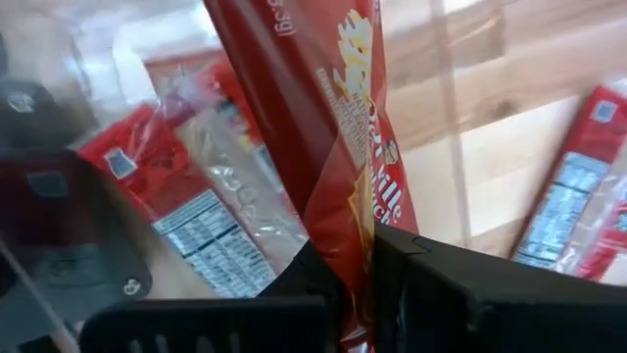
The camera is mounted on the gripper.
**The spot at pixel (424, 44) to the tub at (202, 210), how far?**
Around 0.171 m.

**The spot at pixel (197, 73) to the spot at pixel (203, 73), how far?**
Around 0.003 m.

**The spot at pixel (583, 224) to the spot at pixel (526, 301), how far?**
Around 0.333 m.

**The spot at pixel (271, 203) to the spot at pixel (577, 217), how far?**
Around 0.273 m.

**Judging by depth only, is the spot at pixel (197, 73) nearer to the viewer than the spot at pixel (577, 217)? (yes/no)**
Yes.

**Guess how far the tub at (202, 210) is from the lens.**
Around 0.182 m.

